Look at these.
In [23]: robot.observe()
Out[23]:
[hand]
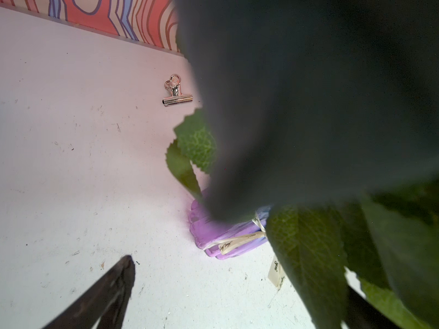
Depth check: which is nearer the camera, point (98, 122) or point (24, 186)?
Point (24, 186), it seems.
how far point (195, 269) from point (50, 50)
~43.4cm
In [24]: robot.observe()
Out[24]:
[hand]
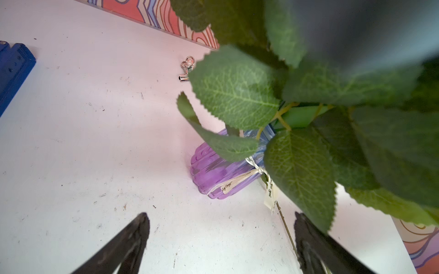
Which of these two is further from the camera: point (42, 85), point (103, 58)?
I think point (103, 58).
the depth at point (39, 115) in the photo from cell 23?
Close to 27.6cm.
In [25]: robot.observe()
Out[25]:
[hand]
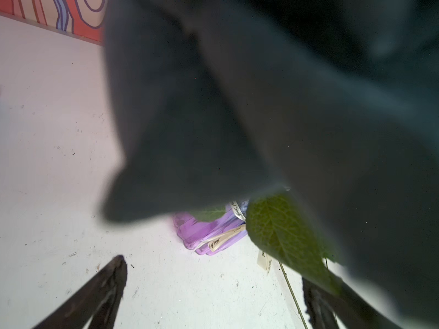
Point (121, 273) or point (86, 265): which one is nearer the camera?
The closer one is point (121, 273).
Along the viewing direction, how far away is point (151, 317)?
It's roughly 24.4cm from the lens.
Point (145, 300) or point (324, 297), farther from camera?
Point (145, 300), it's more distant.
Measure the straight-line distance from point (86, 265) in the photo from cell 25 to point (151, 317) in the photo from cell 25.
Approximately 10.8cm.
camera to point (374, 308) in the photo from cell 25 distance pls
The camera is 6.4cm from point (374, 308) in the photo from cell 25.
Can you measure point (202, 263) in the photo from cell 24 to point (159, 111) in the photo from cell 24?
I get 27.3cm.
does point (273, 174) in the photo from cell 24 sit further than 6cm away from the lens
Yes
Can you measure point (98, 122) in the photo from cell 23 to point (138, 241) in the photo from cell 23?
Best guess: 19.6cm.
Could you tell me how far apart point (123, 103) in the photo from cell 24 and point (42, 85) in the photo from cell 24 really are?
About 11.7cm apart.
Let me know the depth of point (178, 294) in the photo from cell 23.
That's 26.1cm.
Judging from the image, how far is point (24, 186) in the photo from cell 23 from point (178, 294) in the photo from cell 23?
Straight line: 24.6cm.
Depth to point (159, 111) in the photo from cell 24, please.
I'd estimate 32.4cm.
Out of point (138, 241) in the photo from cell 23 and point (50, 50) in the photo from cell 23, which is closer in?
Point (138, 241) in the photo from cell 23 is closest.
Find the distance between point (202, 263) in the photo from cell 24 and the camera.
About 25.2cm.
